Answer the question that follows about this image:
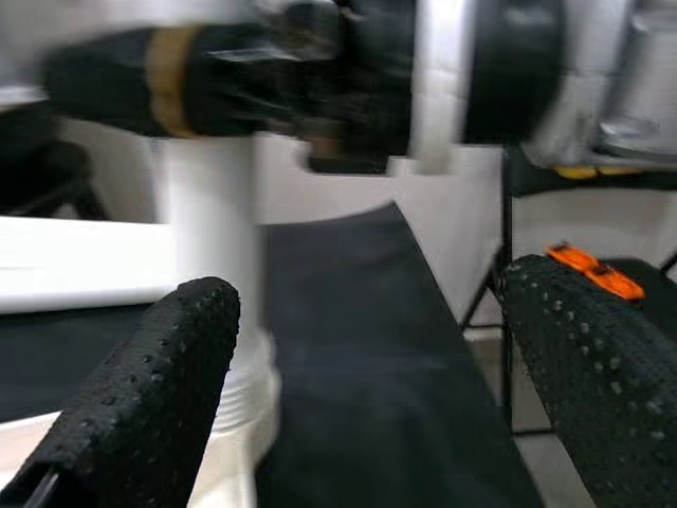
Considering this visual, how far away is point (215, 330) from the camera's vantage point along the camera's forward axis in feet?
0.275

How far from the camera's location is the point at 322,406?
0.918ft

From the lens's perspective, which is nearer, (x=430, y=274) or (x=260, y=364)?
(x=260, y=364)

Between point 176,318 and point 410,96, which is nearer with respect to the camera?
point 176,318

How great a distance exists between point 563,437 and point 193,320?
70 mm

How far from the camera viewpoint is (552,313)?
0.079 meters

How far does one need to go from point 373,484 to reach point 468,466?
0.189 ft

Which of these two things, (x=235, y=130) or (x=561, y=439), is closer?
(x=561, y=439)

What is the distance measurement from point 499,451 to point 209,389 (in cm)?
23.9

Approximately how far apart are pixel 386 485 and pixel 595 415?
0.202m

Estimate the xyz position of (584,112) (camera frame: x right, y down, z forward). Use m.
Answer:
(0.063, -0.036, 0.111)

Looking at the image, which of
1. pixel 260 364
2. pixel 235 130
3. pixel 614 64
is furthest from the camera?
pixel 260 364

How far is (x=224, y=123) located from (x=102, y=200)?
2.606 ft

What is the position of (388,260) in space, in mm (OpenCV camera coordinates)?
(47, 10, 426)

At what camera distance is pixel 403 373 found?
0.309m

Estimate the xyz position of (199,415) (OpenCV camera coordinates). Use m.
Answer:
(-0.024, 0.028, 0.074)

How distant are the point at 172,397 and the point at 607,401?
0.218ft

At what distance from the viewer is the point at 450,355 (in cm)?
32.7

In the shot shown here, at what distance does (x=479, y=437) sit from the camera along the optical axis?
10.58 inches

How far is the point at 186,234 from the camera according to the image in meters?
0.177

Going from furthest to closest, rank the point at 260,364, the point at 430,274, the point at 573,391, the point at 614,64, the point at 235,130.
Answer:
1. the point at 430,274
2. the point at 260,364
3. the point at 235,130
4. the point at 614,64
5. the point at 573,391

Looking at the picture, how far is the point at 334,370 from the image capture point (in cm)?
30.6

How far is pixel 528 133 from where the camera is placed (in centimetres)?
11.9
